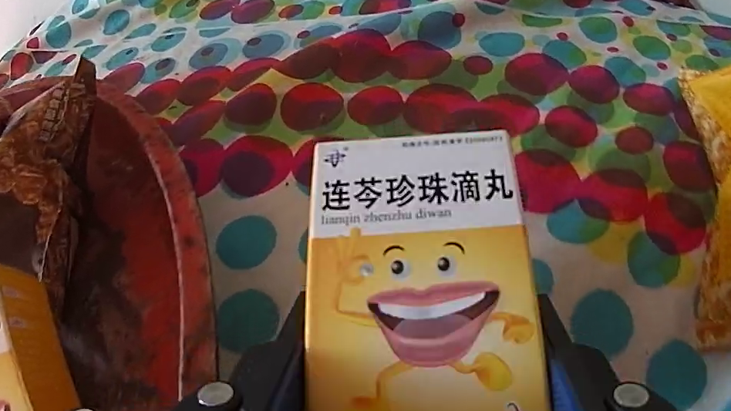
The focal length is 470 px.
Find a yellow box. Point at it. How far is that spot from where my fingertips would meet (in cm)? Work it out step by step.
Where the fingertips would meet: at (421, 299), depth: about 13.1 cm
Yellow box: at (428, 393), depth: about 8.4 cm
Forward = object depth - fingertip depth = 8.4 - 13.1 = -4.7 cm
Right of the fingertips: about 0.1 cm
Down from the fingertips: about 0.7 cm
Total distance = sqrt(forward^2 + right^2 + down^2) = sqrt((-4.7)^2 + 0.1^2 + 0.7^2) = 4.8 cm
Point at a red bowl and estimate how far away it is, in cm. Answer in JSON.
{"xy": [136, 327], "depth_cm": 14.7}
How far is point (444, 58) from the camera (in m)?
0.235
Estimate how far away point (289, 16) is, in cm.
27.1
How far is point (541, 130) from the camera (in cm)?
20.2
